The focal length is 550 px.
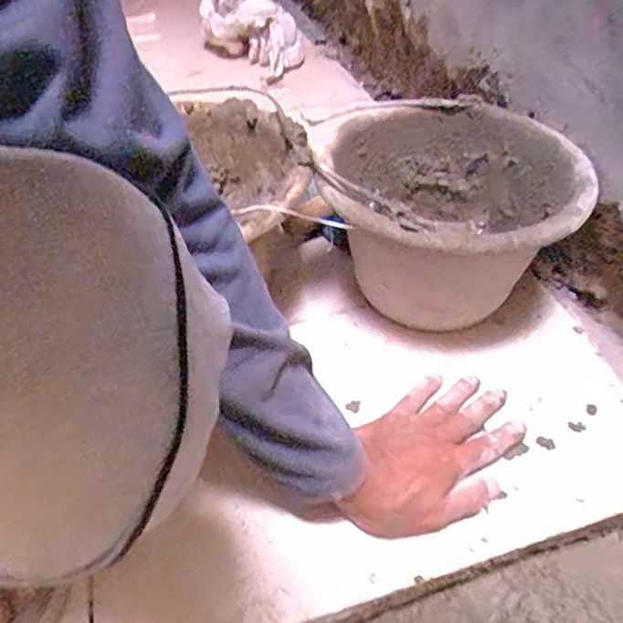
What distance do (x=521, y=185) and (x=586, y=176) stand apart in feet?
0.254

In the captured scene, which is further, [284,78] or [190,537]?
[284,78]

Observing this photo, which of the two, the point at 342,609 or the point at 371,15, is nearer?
the point at 342,609

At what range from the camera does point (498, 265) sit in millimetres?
462

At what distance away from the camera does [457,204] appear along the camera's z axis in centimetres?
64.7

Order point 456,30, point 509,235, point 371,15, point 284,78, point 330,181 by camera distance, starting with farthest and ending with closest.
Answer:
point 284,78, point 371,15, point 456,30, point 330,181, point 509,235

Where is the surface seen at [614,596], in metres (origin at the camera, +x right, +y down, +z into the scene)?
(0.243, 0.228, 0.439)

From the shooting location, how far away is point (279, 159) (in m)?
0.570

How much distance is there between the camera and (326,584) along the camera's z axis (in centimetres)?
39.8

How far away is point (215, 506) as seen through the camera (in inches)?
17.27

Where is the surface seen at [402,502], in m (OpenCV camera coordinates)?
(0.068, 0.142, 0.407)

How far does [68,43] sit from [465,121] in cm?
47.1

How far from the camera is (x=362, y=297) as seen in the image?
1.959 ft

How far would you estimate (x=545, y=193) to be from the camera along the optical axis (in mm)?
545

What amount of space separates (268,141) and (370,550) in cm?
40.5

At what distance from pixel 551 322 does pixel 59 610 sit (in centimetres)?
51.8

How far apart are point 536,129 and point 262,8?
2.584 feet

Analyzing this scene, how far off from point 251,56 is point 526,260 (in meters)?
0.925

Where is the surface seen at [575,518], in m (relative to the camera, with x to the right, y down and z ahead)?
(0.210, 0.165, 0.435)

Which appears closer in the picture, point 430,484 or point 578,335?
point 430,484

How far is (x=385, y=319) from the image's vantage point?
587 millimetres

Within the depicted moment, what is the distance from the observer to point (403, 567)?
401mm

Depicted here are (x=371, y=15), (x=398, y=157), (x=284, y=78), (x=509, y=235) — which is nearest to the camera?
(x=509, y=235)
